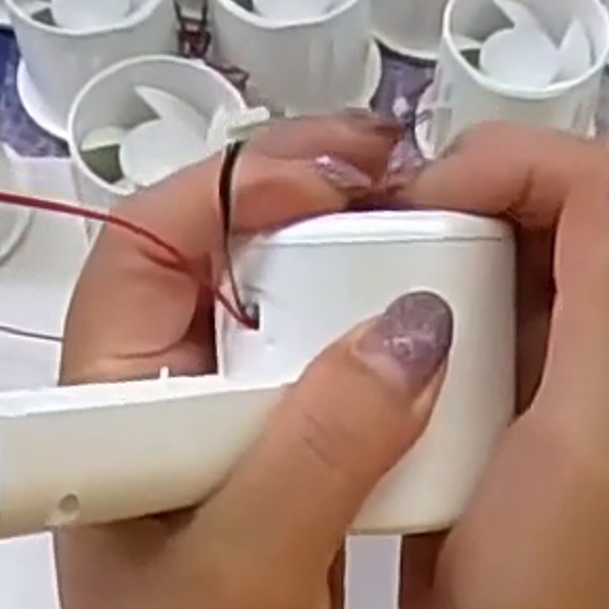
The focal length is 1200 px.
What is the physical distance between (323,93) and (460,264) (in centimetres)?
17.4

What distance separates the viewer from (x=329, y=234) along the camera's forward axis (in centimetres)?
21.9

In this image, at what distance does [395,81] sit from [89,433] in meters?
0.256

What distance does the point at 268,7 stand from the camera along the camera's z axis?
0.393 meters

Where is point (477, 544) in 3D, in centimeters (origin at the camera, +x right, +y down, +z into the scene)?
(3.1, 4.2, 20.8)

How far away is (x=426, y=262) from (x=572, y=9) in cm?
18.4

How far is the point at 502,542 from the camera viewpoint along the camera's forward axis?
20.4 centimetres

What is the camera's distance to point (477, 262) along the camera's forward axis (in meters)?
0.226

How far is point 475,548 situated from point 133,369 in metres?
0.071

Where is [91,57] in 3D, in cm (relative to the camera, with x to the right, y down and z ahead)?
(-6.5, -7.4, 37.4)

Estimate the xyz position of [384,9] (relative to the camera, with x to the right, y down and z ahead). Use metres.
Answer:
(0.028, -0.101, 0.421)

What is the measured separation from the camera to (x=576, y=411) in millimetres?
196

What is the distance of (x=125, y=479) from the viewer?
191mm

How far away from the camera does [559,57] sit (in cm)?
37.7

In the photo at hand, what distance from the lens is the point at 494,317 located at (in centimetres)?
22.6

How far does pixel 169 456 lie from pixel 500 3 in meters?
0.236

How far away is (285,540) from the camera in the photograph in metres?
0.196

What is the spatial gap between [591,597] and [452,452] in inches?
1.47
